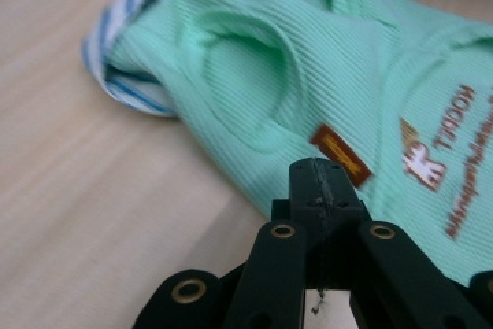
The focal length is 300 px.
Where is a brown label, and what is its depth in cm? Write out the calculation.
Position in the image: (330, 143)
Edge pixels: (317, 131), (365, 179)
Size in the image = √((365 − 317)² + (179 − 131)²) = 68 px
Physical size ≈ 2.9 cm
Depth = focal length × physical size / size in the image = 300 × 2.9 / 68 = 12.8 cm
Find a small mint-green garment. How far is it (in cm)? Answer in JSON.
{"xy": [441, 93], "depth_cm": 16.7}
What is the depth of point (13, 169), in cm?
12.5
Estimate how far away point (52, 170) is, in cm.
12.6
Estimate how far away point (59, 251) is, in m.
0.115
